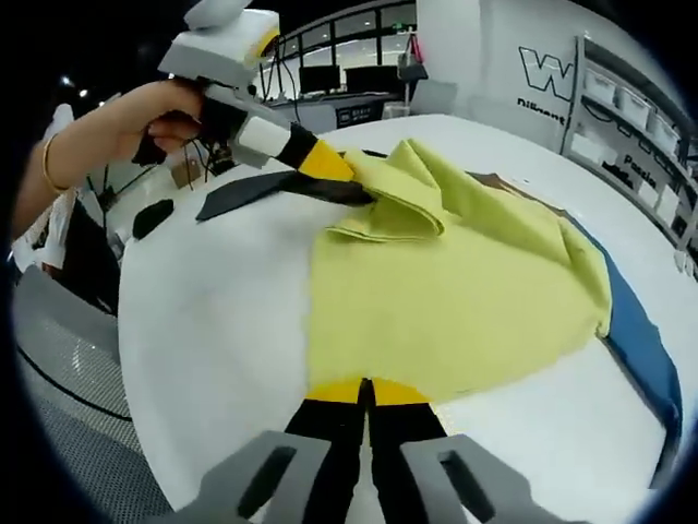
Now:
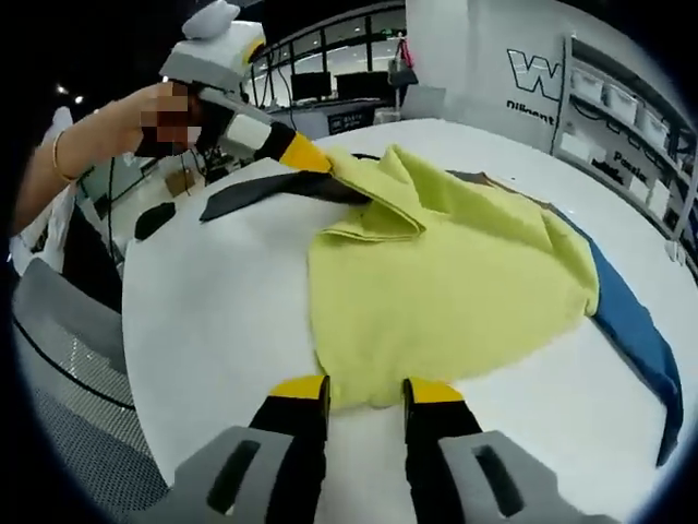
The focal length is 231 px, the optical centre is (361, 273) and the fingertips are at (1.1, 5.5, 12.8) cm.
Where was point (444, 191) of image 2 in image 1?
[461, 193]
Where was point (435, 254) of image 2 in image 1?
[447, 260]
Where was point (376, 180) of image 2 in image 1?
[394, 179]
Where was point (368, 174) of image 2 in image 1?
[385, 172]
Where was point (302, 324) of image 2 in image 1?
[303, 328]
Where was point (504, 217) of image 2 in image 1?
[520, 225]
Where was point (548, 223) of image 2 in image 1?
[565, 234]
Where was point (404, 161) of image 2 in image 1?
[422, 157]
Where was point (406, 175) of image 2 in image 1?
[426, 173]
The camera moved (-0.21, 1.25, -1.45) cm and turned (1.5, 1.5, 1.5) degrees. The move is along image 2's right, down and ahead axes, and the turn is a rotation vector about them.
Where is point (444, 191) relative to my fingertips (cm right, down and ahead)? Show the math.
Same point in image 1: (461, 193)
Lens distortion: too large to triangulate
Depth by eye ≈ 21.8 cm
Right of the camera ≈ 8.6 cm
Down from the camera ≈ -8.5 cm
From the fingertips = (right, down, depth) - fingertips = (8.6, -8.5, 21.8) - (1.1, 5.5, 12.8) = (7.5, -14.0, 9.0) cm
Would the fingertips close on that exact spot? no
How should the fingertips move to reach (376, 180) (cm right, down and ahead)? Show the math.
Same point in image 1: (394, 179)
Lens distortion: small
Corrected for the turn = (394, 179) rotated by (-1.5, -1.5, -1.5) degrees = (385, 186)
Disparity in x = 385 - 376 = 9 px, too small to triangulate
Depth by eye ≈ 19.7 cm
Right of the camera ≈ 1.3 cm
Down from the camera ≈ -8.4 cm
From the fingertips = (right, down, depth) - fingertips = (1.3, -8.4, 19.7) - (1.1, 5.5, 12.8) = (0.2, -13.9, 6.9) cm
Would the fingertips close on that exact spot? no
